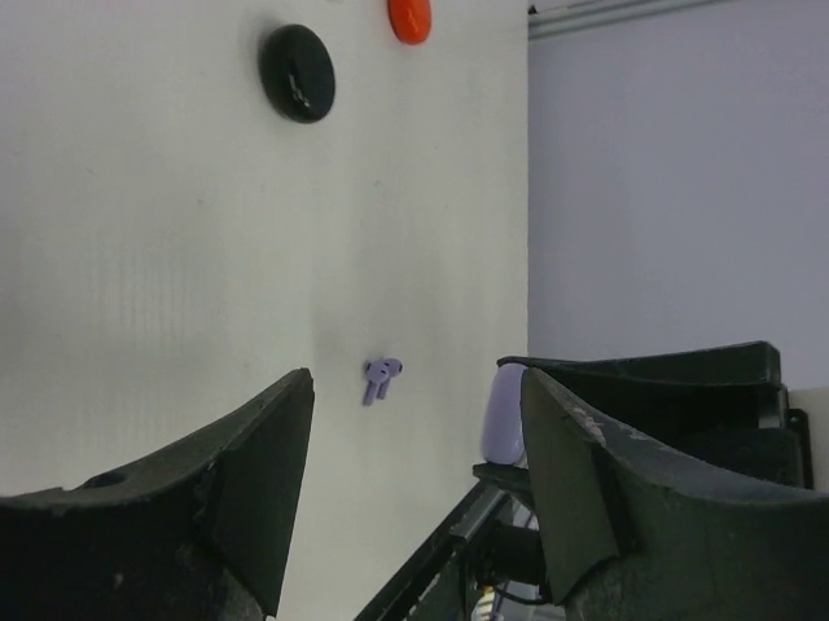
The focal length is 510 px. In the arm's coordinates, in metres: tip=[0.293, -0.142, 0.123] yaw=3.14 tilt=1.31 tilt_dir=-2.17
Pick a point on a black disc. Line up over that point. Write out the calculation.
Black disc: at (294, 61)
Where the gripper would land: (146, 365)
Error right in the picture: about 0.062 m
Error up in the picture: about 0.150 m
Picture right, in the arm's axes = (cos(yaw), sin(yaw)) = (cos(3.14), sin(3.14)) = (-1.000, 0.002)
Picture up, in the arm's axes = (-sin(yaw), cos(yaw)) = (-0.002, -1.000)
Move = error right * picture right + error up * picture up = 0.062 * (-1.000, 0.002) + 0.150 * (-0.002, -1.000) = (-0.062, -0.150) m
New position = tip + move = (0.293, -0.142) + (-0.062, -0.150) = (0.231, -0.292) m
Length of the move = sqrt((-0.062)^2 + (-0.150)^2) = 0.162 m
Lined up before moving (within 0.02 m)? 0.162 >= 0.02, so no
